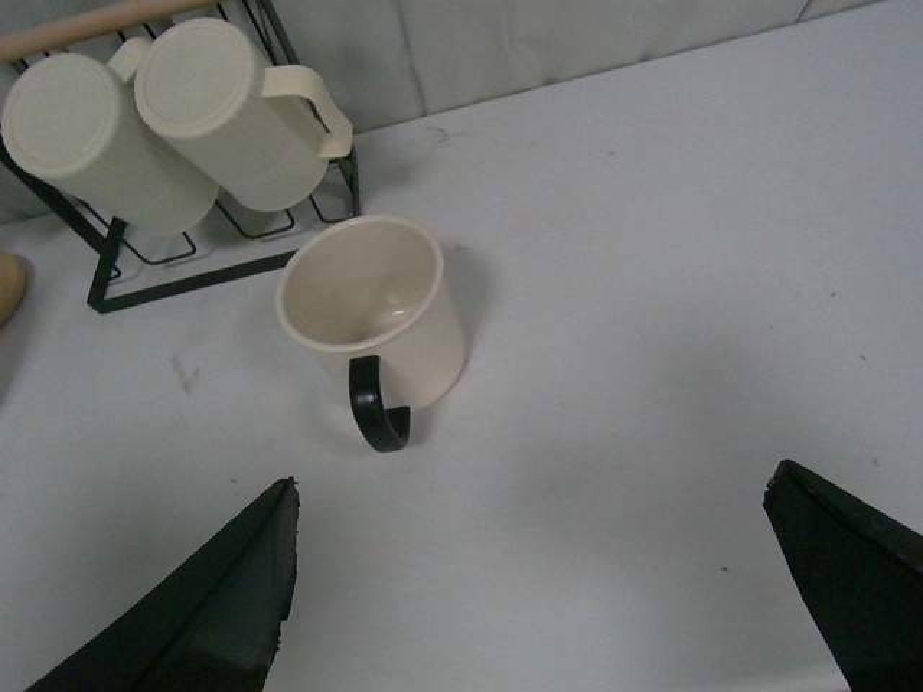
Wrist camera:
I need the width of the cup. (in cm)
Approximately 7.5 centimetres.
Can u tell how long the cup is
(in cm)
Approximately 11.8 centimetres.
